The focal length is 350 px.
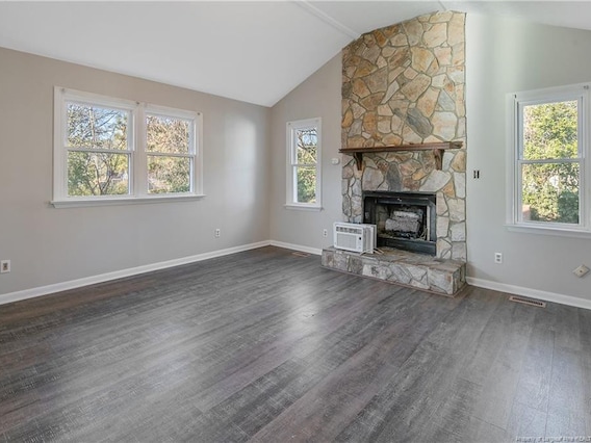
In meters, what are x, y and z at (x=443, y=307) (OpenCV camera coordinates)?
(1.51, 0.88, 3.53)

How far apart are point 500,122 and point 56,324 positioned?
4.99 m

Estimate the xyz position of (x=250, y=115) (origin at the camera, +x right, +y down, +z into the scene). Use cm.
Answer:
(-80, -188, 613)

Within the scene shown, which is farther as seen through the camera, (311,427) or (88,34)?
(88,34)

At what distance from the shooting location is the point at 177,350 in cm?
263

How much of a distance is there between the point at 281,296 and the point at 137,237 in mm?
2250

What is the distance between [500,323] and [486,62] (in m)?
2.94

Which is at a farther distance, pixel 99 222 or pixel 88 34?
pixel 99 222

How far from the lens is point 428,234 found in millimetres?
4756

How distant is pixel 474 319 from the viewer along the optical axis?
10.6ft

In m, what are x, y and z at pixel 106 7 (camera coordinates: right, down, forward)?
(-1.85, -2.09, 3.37)

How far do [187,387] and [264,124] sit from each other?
5106 millimetres

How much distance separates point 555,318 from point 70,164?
17.6ft

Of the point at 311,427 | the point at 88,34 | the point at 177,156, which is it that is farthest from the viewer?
the point at 177,156

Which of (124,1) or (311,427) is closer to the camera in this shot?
(311,427)

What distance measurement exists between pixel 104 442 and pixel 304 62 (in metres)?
5.32

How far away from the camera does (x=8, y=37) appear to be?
3.35 metres

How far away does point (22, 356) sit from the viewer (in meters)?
2.53

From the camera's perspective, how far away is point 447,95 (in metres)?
4.35

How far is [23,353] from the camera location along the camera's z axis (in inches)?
101

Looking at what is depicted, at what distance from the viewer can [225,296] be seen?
151 inches

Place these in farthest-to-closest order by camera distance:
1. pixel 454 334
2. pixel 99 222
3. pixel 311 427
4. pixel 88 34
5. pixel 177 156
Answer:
pixel 177 156 → pixel 99 222 → pixel 88 34 → pixel 454 334 → pixel 311 427

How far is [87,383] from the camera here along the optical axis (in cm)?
221
